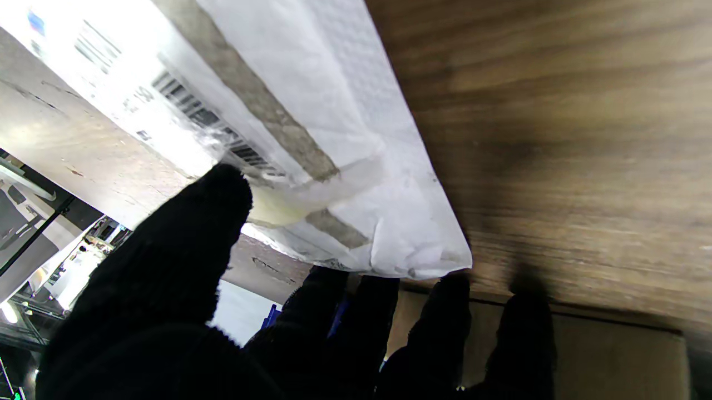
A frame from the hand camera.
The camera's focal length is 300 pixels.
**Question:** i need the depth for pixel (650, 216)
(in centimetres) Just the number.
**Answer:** 7.3

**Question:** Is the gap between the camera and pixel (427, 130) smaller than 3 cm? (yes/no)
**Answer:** No.

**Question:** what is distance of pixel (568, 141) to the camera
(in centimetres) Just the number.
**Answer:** 6.6

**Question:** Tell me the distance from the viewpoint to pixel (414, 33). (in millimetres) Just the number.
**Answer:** 61

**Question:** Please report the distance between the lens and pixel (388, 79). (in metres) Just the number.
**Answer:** 0.071

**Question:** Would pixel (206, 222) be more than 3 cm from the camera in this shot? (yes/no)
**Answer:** Yes.

